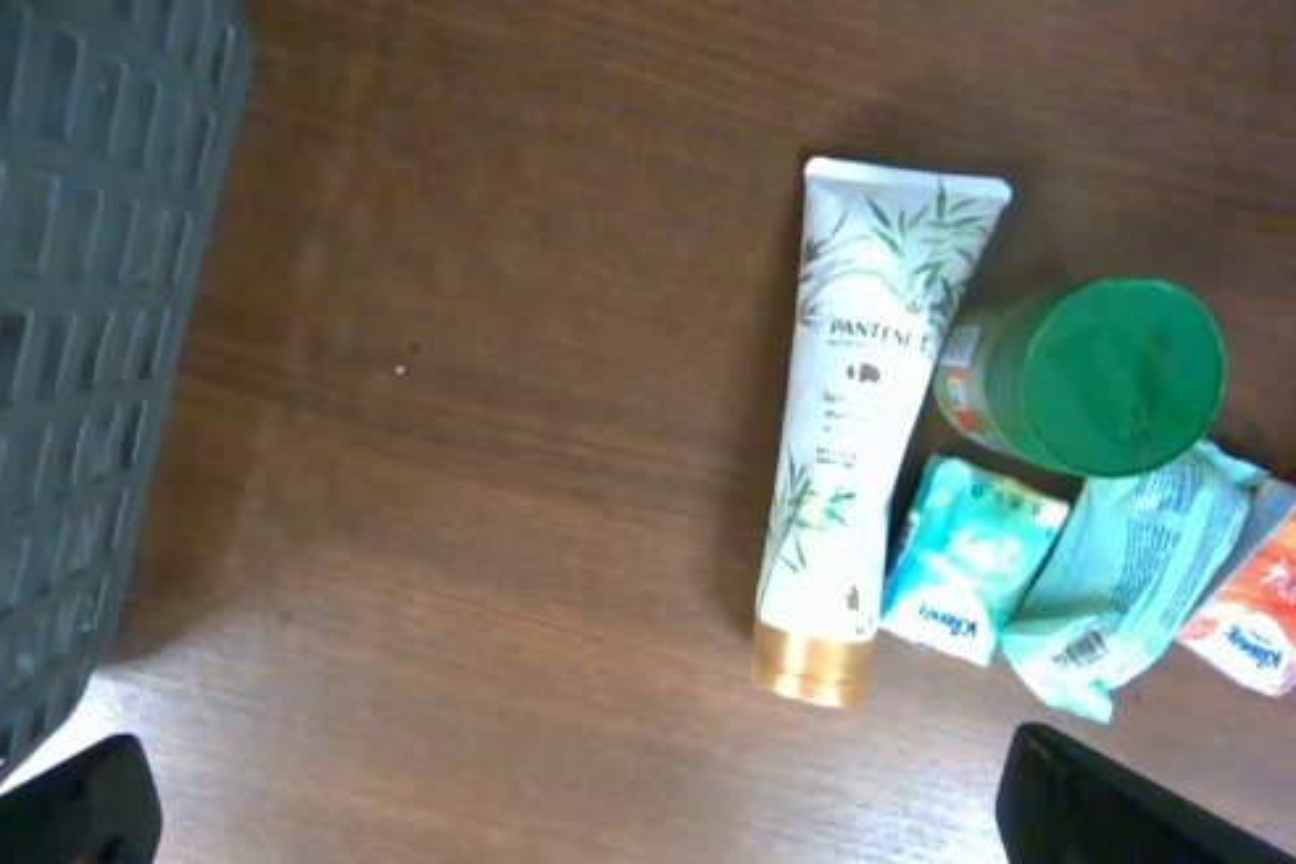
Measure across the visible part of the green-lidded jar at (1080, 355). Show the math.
Real span ~ 6.0 cm
Endpoints: (1080, 285), (1080, 472)
Apparent span = 472 - 285 = 187 px
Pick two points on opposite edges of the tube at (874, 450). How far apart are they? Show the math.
Real span ~ 21.1 cm
Endpoints: (843, 704), (909, 171)
Apparent span = sqrt((909 - 843)**2 + (704 - 171)**2) = 537 px
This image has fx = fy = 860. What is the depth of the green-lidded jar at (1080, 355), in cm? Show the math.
Depth = focal length * real span / apparent span = 860 * 6.0 / 187 = 27.6 cm
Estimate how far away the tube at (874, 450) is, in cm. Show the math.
Depth = focal length * real span / apparent span = 860 * 21.1 / 537 = 33.8 cm
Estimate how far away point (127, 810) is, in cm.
8.9
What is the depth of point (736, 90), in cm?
34.6
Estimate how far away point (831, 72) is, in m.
0.344
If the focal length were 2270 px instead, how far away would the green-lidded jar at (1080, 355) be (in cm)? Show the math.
Depth = focal length * real span / apparent span = 2270 * 6.0 / 187 = 72.8 cm
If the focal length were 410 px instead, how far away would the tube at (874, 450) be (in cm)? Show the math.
Depth = focal length * real span / apparent span = 410 * 21.1 / 537 = 16.1 cm
